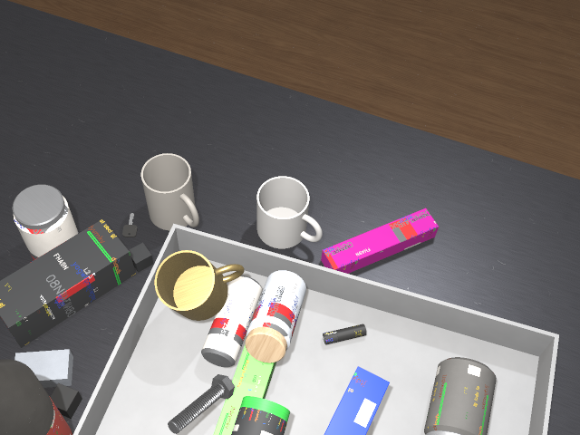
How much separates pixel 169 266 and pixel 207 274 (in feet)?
0.236

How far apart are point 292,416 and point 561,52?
176.2 cm

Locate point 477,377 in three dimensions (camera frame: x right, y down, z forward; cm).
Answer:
(25.9, 22.1, 104.4)

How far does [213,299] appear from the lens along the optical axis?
1067 millimetres

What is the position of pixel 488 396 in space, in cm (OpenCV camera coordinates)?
(27.5, 24.7, 104.3)

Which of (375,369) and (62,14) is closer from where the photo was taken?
(375,369)

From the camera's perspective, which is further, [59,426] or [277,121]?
[277,121]

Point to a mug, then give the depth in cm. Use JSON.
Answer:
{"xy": [193, 285], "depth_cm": 113.9}

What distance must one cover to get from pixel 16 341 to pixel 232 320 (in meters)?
0.319

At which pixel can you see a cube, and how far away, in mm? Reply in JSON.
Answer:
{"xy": [140, 257], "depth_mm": 1194}

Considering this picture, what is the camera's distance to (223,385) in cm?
105.0

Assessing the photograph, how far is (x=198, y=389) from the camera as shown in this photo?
43.53 inches

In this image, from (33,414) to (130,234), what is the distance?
441mm

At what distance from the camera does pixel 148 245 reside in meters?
1.240

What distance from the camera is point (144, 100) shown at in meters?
1.412

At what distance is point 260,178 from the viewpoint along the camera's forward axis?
1323 millimetres

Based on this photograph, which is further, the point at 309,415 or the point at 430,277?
the point at 430,277

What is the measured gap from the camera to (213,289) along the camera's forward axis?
1.048 meters

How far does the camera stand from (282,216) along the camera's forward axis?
1.276 meters
